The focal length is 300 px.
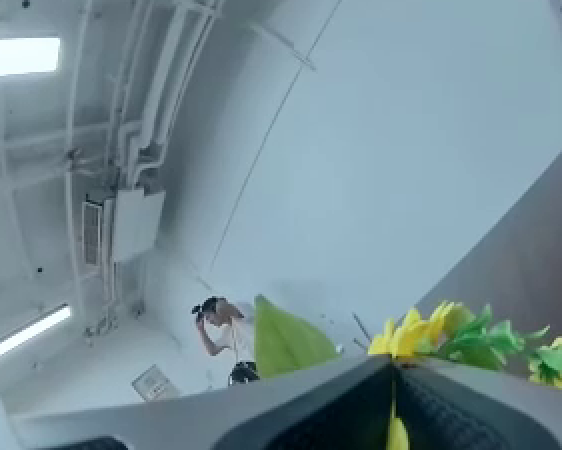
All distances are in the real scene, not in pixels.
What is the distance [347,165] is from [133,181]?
6.022 feet

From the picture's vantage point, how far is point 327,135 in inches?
77.45

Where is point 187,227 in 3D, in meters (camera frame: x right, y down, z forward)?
(-0.993, 0.025, 3.333)

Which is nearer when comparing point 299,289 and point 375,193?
point 375,193

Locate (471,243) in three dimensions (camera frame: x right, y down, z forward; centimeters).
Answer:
(114.4, 12.8, 159.2)

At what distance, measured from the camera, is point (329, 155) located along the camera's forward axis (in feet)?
6.59

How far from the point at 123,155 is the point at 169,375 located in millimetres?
3192

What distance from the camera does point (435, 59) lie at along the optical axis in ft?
4.50

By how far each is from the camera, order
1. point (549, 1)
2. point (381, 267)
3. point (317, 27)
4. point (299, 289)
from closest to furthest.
point (549, 1), point (317, 27), point (381, 267), point (299, 289)

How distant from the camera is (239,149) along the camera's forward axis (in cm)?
250.2

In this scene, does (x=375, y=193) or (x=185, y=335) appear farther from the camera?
(x=185, y=335)

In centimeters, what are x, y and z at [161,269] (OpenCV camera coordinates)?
(-155.0, 56.0, 402.9)

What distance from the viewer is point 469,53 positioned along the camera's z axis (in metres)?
1.24

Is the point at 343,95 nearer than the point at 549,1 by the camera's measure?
No

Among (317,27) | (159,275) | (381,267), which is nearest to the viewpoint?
(317,27)

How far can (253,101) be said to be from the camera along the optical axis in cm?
226.3

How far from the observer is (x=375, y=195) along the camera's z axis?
6.216 ft

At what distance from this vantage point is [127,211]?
2.82 meters

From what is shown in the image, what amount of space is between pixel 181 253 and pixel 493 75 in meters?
3.43

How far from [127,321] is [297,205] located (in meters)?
3.69

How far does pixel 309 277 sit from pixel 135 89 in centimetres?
226.5

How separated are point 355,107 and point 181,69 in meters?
1.24

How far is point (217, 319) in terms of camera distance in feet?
8.20
